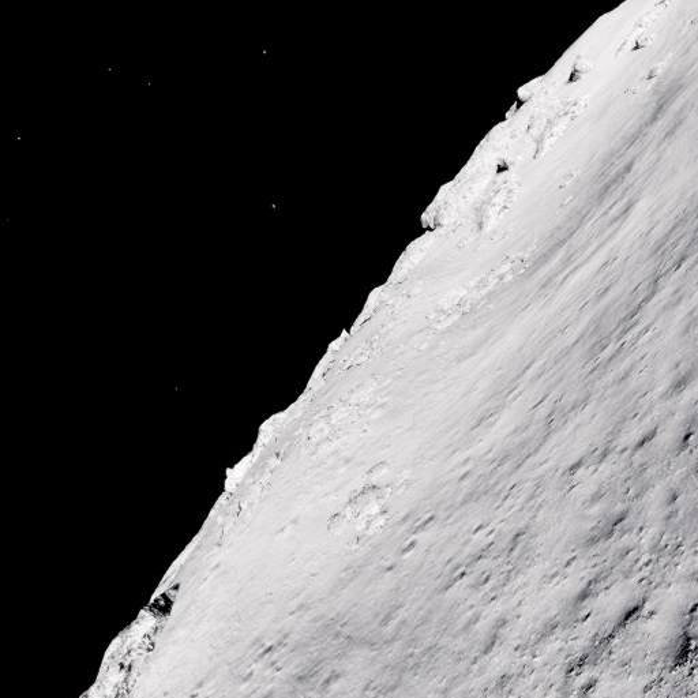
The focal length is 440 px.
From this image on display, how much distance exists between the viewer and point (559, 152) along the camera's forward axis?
5339cm

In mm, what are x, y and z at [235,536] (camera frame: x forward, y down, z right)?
(31830, 13724, -8234)

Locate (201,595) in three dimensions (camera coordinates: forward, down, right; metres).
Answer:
(28.98, 16.41, -9.77)

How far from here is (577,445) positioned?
11773 millimetres

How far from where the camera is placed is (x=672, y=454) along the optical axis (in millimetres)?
8656

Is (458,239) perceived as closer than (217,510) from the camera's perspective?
No

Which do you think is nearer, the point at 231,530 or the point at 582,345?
the point at 582,345

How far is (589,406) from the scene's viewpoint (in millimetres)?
12639

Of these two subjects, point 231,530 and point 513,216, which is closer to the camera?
point 231,530

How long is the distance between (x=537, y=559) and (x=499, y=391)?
10.5 m

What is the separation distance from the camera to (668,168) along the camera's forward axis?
22.1 m

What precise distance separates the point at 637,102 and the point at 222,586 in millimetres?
57146

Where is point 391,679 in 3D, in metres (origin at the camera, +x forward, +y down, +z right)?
(11.00, 8.51, 1.13)

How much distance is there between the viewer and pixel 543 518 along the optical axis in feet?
35.1

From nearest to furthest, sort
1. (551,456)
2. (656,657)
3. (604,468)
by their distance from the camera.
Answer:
(656,657) → (604,468) → (551,456)

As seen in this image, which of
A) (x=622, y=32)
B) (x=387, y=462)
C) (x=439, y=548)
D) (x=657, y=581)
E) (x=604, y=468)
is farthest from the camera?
(x=622, y=32)

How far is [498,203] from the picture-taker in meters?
52.4

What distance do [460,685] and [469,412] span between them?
12655 mm

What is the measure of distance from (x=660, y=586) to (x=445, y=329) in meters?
26.4

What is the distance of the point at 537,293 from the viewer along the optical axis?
82.9ft

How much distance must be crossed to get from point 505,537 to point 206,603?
23273 millimetres

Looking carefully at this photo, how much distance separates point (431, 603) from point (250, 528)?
21454 millimetres

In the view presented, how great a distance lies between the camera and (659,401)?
10201mm
